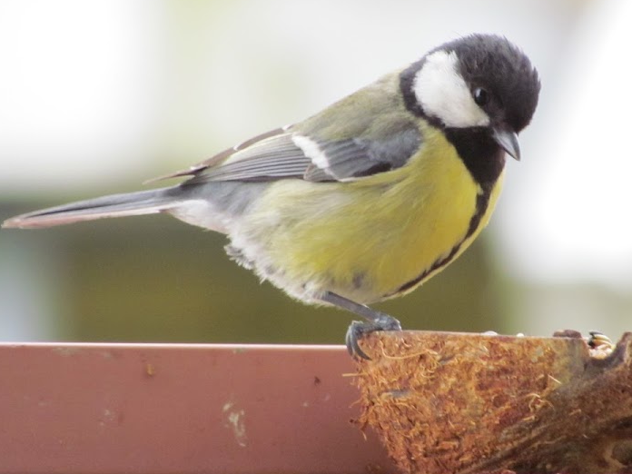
(1) Let me know the length of the great tit.
a. 11 inches b. 5 inches
Solution: b
(2) I need the width of the great tit. A rough figure will do.
Solution: 2 inches.
